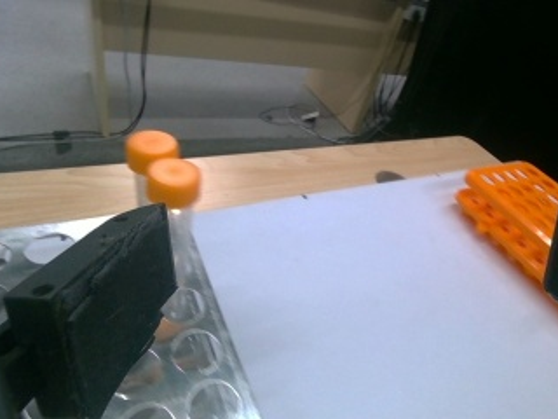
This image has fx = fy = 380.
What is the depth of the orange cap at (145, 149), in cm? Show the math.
Actual size ≈ 2.2 cm
Edges: (125, 160), (174, 136)
Size in the image = sqrt((174 - 125)^2 + (160 - 136)^2) = 55 px
Depth = focal length * actual size / size in the image = 380 * 2.2 / 55 = 15.2 cm
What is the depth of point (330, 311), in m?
0.28
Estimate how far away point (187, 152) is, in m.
1.52
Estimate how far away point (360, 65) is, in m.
1.77
